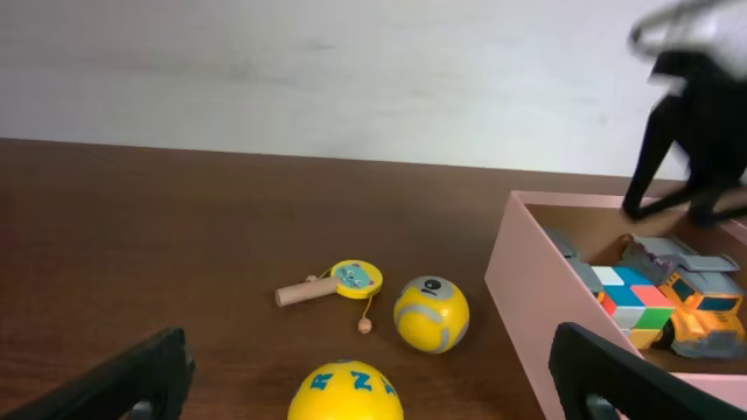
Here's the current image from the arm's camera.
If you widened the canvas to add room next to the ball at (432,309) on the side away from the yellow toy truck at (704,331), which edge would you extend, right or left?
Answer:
left
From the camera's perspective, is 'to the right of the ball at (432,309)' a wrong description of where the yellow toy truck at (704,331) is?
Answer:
no
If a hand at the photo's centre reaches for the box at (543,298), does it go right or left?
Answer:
right
